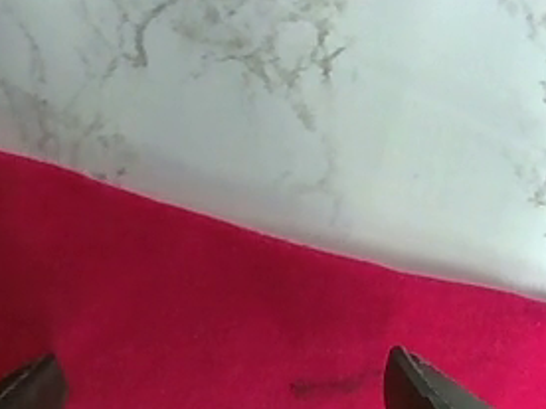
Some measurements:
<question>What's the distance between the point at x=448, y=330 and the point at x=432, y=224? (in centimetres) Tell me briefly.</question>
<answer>~2.4 cm</answer>
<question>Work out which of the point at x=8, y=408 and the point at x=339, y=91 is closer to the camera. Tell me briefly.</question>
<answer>The point at x=8, y=408 is nearer.</answer>
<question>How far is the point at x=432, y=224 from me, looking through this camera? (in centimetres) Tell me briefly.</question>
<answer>Its depth is about 16.7 cm.</answer>
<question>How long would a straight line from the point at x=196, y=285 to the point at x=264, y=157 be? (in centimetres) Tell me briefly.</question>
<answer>I get 2.8 cm.</answer>
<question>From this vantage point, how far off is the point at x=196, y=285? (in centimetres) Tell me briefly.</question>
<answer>Roughly 15.2 cm.</answer>
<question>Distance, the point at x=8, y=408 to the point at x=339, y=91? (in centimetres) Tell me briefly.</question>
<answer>It comes to 8.6 cm.</answer>
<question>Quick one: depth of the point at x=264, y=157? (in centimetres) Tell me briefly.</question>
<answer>Roughly 15.3 cm.</answer>
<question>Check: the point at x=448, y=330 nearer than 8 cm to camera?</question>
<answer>nope</answer>
